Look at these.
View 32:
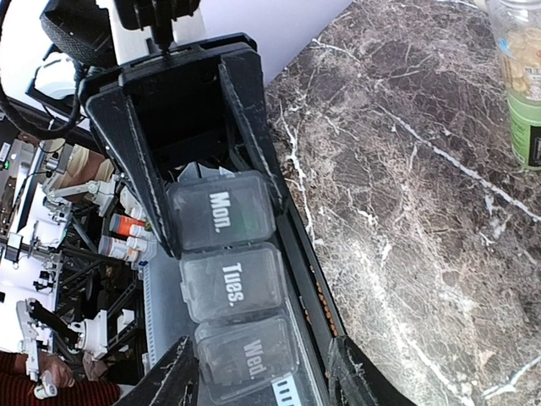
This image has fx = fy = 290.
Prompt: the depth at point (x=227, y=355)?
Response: Approx. 10.0 cm.

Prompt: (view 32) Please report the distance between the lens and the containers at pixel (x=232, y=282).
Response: Approx. 10.9 cm.

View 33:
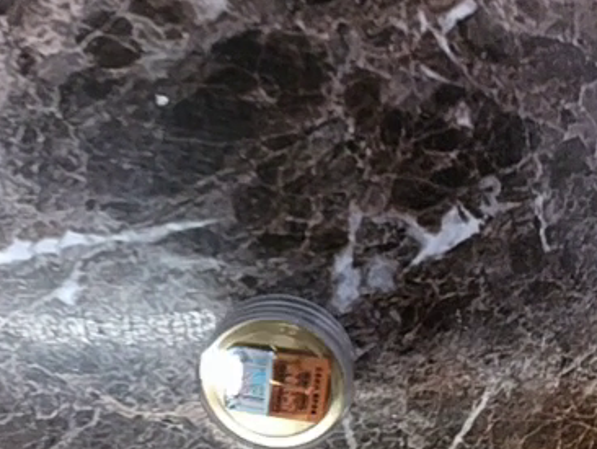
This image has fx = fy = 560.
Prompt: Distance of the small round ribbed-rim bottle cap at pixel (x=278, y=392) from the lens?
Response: Approx. 13.3 cm.

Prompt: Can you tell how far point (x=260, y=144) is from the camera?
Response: Approx. 13.7 cm.

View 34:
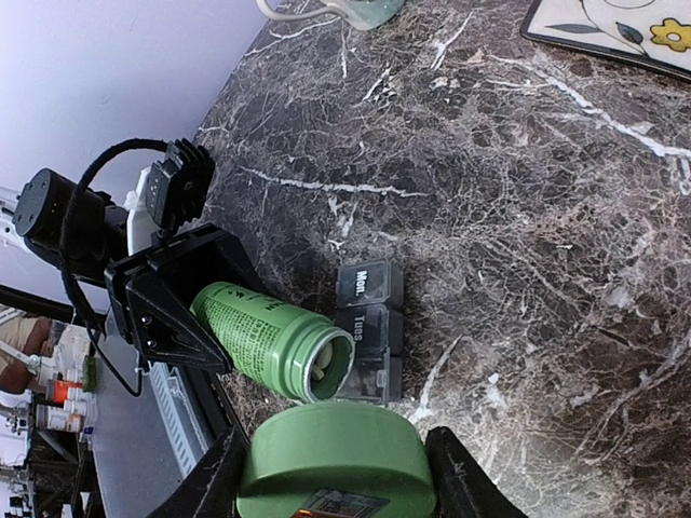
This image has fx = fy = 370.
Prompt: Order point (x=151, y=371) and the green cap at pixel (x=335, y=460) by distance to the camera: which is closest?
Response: The green cap at pixel (x=335, y=460).

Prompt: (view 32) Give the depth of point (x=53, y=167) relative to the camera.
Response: Approx. 70.3 cm.

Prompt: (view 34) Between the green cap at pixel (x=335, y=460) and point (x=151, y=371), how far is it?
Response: Approx. 47.6 cm.

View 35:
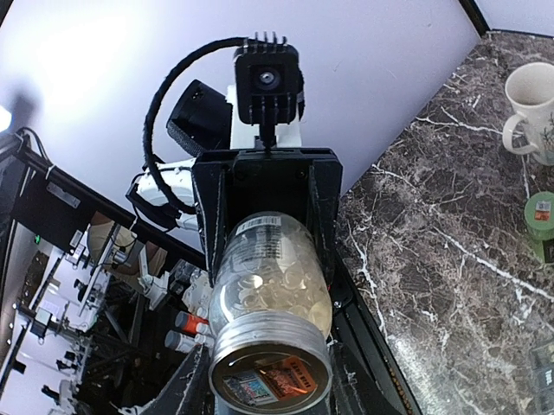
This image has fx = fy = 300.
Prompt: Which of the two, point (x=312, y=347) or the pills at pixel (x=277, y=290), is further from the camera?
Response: The pills at pixel (x=277, y=290).

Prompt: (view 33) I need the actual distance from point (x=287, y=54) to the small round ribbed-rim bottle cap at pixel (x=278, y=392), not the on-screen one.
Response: Approx. 8.2 cm.

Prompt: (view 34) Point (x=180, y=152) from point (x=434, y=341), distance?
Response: Approx. 18.1 cm.

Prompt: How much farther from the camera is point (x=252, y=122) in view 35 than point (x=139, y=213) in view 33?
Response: 2.9 cm.

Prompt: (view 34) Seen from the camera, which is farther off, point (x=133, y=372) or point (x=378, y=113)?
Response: Point (x=133, y=372).

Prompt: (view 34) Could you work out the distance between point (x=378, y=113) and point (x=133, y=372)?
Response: Approx. 51.6 cm.

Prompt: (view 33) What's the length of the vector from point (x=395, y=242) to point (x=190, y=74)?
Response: Approx. 6.7 cm.

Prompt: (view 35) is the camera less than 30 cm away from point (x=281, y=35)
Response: Nope.

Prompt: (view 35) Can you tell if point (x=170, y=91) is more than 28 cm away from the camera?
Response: Yep.

